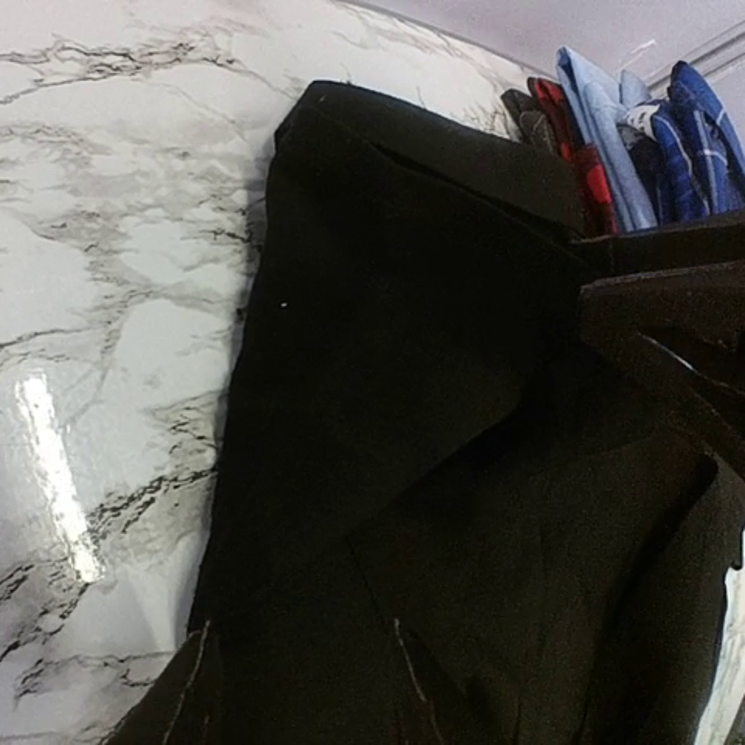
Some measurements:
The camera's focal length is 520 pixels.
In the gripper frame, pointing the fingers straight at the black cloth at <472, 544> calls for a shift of 6.0 cm right and 3.7 cm down.
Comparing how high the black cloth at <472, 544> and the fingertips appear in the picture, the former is higher.
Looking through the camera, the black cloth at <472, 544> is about 17.3 cm away.
